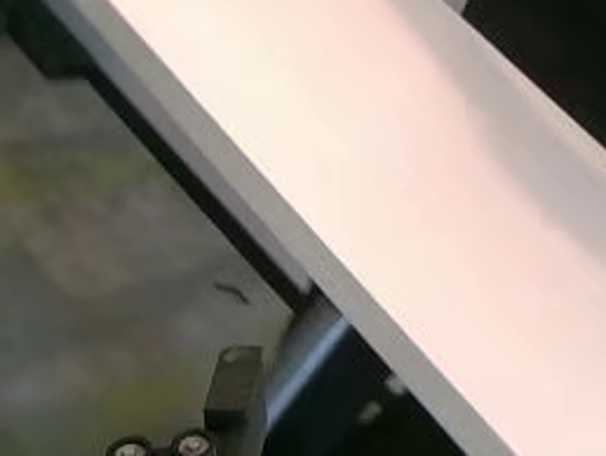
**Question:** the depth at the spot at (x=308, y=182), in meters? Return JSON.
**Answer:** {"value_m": 0.40}

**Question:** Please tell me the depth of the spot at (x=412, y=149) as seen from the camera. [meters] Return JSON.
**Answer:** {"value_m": 0.50}

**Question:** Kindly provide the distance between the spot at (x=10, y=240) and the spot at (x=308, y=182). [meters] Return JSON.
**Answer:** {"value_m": 1.17}

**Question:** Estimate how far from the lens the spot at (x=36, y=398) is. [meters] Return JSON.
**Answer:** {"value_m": 1.29}

